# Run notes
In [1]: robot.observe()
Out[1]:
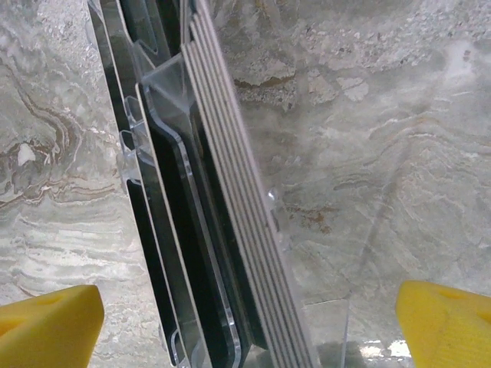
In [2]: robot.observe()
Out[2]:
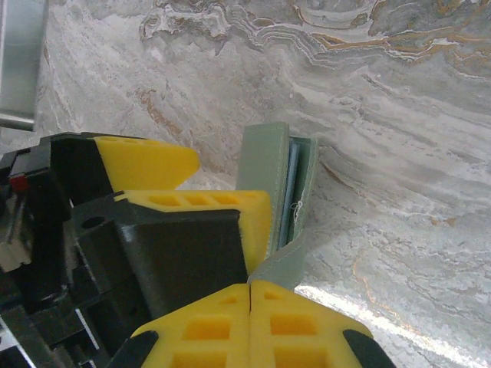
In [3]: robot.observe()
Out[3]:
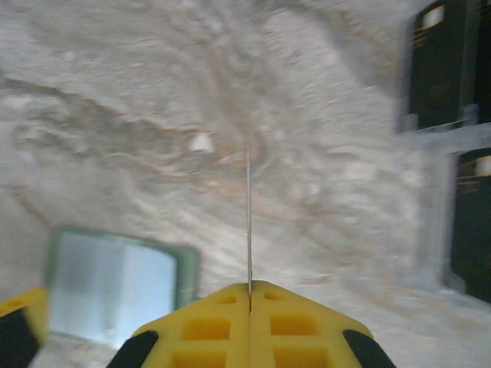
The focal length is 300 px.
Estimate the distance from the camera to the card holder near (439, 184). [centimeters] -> 21.2
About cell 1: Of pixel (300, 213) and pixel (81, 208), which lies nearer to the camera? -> pixel (300, 213)
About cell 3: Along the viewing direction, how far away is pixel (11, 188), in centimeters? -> 32.0
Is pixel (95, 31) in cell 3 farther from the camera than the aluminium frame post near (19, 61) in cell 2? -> No.
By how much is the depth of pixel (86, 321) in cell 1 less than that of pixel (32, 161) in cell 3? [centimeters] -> 22.8
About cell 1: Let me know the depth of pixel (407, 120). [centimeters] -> 14.6
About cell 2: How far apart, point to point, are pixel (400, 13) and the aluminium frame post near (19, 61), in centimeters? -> 47.1
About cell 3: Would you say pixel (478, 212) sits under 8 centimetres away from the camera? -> No.
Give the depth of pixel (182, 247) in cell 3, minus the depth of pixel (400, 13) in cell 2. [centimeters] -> 10.5
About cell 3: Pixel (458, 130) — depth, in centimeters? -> 18.5
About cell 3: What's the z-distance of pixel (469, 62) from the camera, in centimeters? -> 17.5
